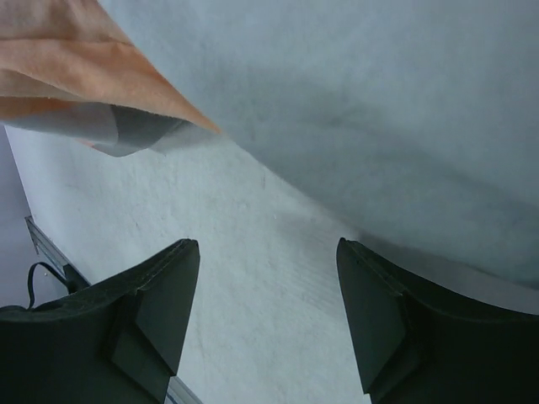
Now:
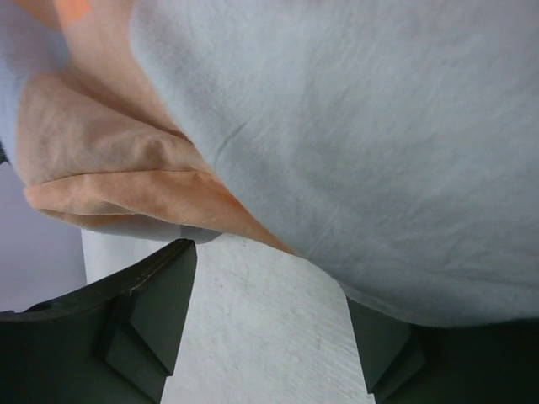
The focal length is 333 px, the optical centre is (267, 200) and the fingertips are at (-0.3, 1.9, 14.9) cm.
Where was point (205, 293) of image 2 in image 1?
[149, 177]
